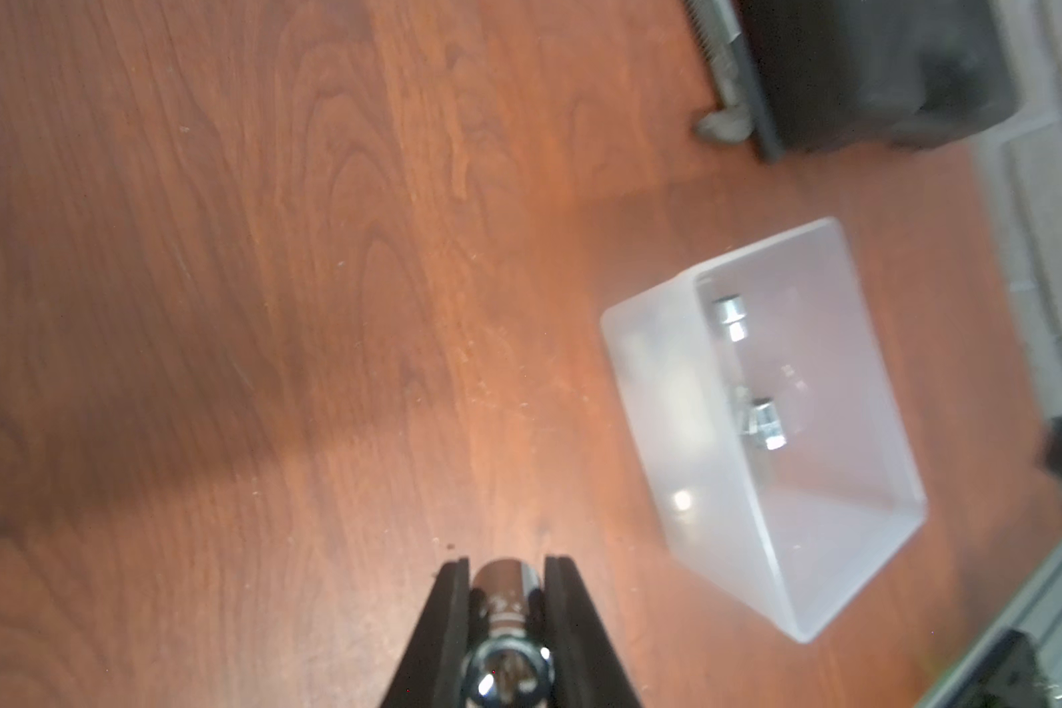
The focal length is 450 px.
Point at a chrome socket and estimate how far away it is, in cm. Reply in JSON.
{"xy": [505, 601], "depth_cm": 7.7}
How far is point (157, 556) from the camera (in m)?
0.154
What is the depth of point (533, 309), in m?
0.229
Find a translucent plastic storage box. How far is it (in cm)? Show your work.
Location: (662, 406)
Endpoints: (647, 483), (896, 405)
Size in pixels = sqrt((896 - 647)^2 + (483 - 405)^2) = 261 px
True size: about 12.4 cm
Depth = focal length * true size / size in pixels = 450 * 12.4 / 261 = 21.4 cm
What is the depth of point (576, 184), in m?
0.251
